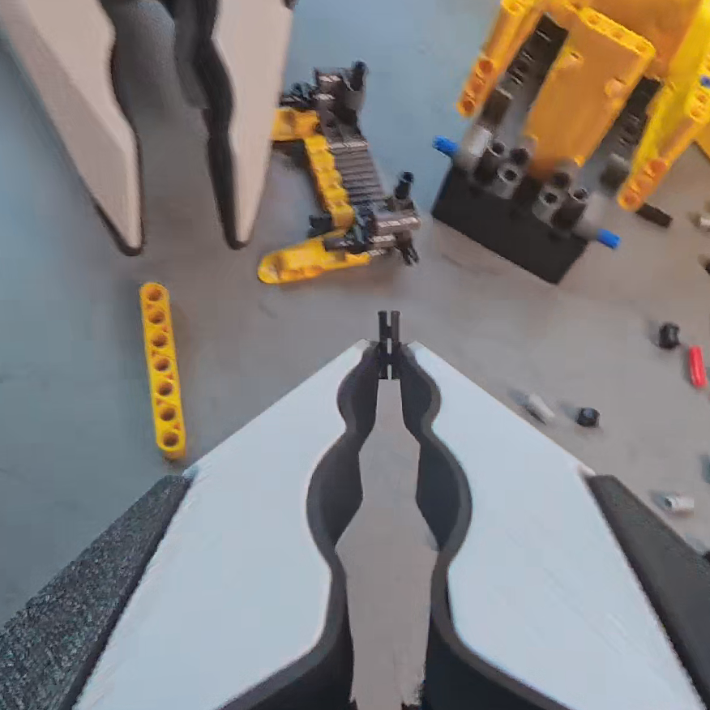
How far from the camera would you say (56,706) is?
0.210 ft

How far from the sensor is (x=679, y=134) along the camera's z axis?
0.203 meters

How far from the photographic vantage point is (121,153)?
16.8 centimetres

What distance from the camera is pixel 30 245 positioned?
21.9cm

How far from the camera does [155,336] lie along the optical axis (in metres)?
0.206

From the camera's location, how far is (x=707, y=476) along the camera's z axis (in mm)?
225

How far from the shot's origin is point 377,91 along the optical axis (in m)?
0.280

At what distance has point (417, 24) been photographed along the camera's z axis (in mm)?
303
